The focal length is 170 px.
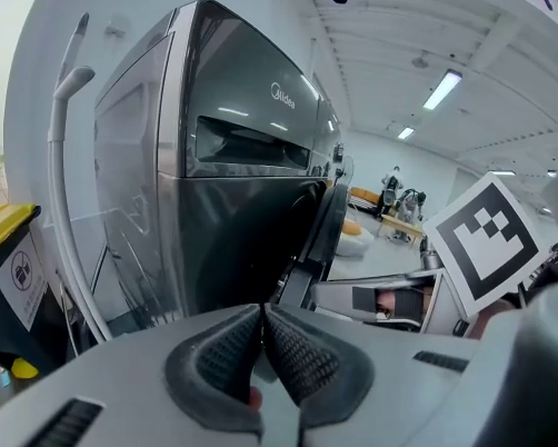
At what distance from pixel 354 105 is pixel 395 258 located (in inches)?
166.04

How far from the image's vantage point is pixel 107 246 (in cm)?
40.7

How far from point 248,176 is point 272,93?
0.09 metres

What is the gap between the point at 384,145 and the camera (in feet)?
18.48

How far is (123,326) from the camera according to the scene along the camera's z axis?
50.7 cm

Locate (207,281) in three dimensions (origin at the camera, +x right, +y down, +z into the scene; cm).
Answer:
(-7.0, 5.8, 15.2)

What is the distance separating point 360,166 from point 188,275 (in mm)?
7305

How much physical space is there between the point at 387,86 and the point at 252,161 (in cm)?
435.1

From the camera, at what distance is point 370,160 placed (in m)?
6.00

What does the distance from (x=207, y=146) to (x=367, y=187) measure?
24.060ft

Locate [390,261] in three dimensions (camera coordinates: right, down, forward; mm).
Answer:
(2030, 689, 2762)

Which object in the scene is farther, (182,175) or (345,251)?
(345,251)

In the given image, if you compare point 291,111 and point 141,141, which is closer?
point 141,141

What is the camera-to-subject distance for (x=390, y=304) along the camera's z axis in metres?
0.11

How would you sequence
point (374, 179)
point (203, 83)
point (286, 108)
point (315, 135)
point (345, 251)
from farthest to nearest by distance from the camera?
point (374, 179) > point (345, 251) > point (315, 135) > point (286, 108) > point (203, 83)

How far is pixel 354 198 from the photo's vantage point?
6.46 m

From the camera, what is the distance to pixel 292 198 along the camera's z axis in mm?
248

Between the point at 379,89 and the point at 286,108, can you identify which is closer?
the point at 286,108

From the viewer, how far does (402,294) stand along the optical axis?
10.5cm

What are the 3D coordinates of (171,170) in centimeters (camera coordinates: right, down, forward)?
(-7.1, -3.6, 9.6)

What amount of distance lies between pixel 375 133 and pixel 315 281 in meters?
7.45

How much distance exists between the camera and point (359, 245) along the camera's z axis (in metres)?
2.33

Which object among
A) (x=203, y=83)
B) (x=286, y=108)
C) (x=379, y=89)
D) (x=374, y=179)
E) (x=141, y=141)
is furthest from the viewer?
(x=374, y=179)
